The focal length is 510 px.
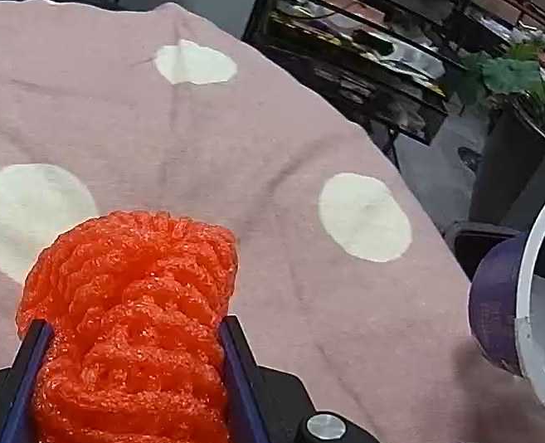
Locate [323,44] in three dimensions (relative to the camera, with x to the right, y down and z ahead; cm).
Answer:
(8.9, -26.8, 75.5)

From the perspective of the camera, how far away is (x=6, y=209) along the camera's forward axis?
0.23m

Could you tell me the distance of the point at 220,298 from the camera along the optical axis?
11.8 cm

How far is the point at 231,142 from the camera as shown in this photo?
32.0cm

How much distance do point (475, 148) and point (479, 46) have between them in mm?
902

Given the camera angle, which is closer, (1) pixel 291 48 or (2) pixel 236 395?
(2) pixel 236 395

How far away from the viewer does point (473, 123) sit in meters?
3.59

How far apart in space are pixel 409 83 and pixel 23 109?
0.66 m

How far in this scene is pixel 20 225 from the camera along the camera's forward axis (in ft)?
0.75

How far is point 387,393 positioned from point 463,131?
11.297ft

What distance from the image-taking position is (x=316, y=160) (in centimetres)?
33.5

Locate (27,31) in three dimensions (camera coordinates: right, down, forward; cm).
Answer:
(-18.5, -15.0, 34.5)

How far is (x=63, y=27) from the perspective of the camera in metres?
0.36

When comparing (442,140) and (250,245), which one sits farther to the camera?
(442,140)

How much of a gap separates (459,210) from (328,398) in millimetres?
2344

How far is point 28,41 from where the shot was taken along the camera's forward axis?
0.33 meters

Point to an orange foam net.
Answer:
[134, 350]

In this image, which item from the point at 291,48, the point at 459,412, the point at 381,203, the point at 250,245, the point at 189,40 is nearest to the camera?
the point at 459,412
